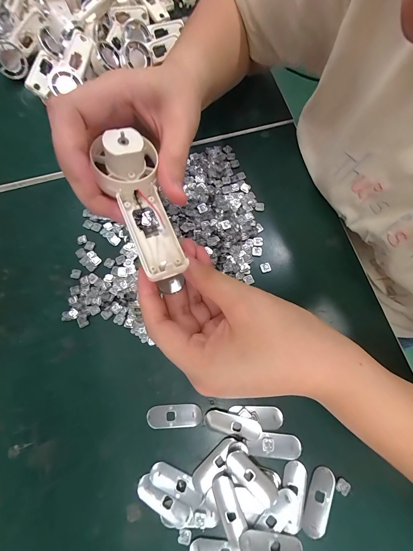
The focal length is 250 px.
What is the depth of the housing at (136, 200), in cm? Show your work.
Edge pixels: (114, 129), (169, 294)
Real span ≈ 10.1 cm
Span in the image = √((169 − 114)² + (294 − 129)²) = 174 px
Depth = focal length × real span ÷ span in the image = 250 × 10.1 ÷ 174 = 14.5 cm
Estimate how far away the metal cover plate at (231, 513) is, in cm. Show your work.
Edge pixels: (215, 478), (240, 550)
Real span ≈ 6.4 cm
Span in the image = √((240 − 215)² + (550 − 478)²) = 76 px
Depth = focal length × real span ÷ span in the image = 250 × 6.4 ÷ 76 = 21.1 cm
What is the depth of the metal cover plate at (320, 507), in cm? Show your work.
Edge pixels: (326, 467), (310, 538)
Real span ≈ 6.1 cm
Span in the image = √((326 − 310)² + (538 − 467)²) = 73 px
Depth = focal length × real span ÷ span in the image = 250 × 6.1 ÷ 73 = 20.9 cm
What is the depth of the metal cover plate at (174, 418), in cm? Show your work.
Edge pixels: (146, 418), (202, 414)
Real span ≈ 5.2 cm
Span in the image = √((202 − 146)² + (418 − 414)²) = 56 px
Depth = focal length × real span ÷ span in the image = 250 × 5.2 ÷ 56 = 23.2 cm
